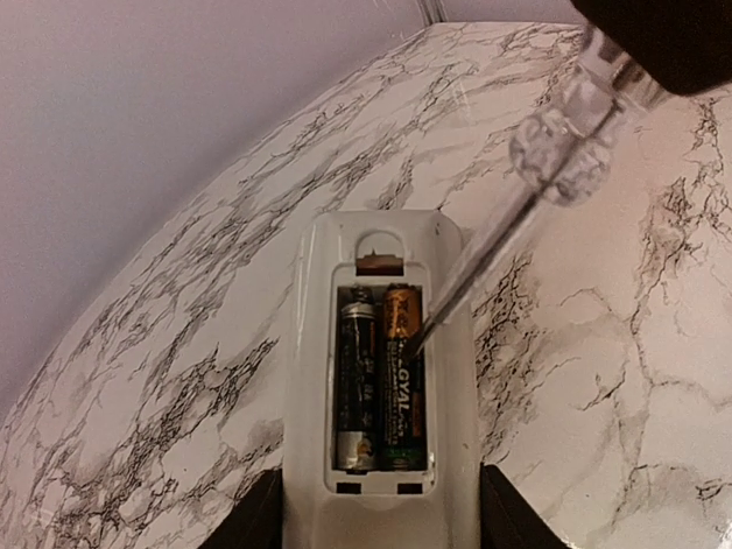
The camera is separated from pixel (406, 188) by 31 cm.
By my estimate, pixel (89, 246) is 45 cm from the camera.
Straight-line distance, pixel (441, 541) to pixel (89, 246): 55 cm.
The distance of pixel (659, 319) from pixel (406, 188) is about 21 cm.
As the crow flies, pixel (139, 147) to pixel (181, 423) is 38 cm.
Measured from the camera, pixel (441, 541) is 7 cm away.
The scene depth at pixel (139, 147) is 45 cm.
The estimated depth of pixel (659, 319) from the camera is 16 cm.
